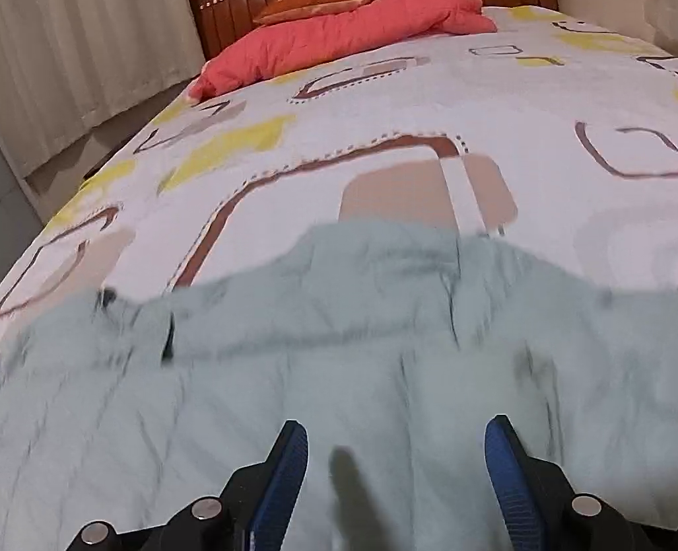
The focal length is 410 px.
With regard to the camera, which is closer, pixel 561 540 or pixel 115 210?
pixel 561 540

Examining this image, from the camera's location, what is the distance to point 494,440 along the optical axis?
102 mm

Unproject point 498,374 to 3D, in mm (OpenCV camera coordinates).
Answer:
(64, 39, 151)

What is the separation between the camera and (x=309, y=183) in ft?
1.206

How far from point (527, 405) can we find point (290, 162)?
1.176 feet

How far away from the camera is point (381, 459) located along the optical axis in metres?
0.141

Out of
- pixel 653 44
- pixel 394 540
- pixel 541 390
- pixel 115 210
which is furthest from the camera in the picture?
pixel 653 44

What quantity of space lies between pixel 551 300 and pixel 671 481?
99 mm

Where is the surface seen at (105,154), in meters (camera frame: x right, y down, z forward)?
(-1.192, -0.636, 1.749)

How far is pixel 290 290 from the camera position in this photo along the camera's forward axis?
0.721 ft

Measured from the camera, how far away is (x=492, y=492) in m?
0.120

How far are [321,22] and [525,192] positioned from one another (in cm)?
101.9

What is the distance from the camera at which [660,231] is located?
201 millimetres

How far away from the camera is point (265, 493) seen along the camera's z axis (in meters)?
0.080

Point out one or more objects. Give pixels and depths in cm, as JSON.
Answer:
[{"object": "pale green garment", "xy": [326, 359], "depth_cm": 18.2}, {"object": "red pillow", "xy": [339, 31], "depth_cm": 97.8}, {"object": "bed", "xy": [622, 104], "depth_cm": 36.8}]

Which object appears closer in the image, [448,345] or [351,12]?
[448,345]

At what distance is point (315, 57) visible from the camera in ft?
3.223

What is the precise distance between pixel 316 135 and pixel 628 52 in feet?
2.289
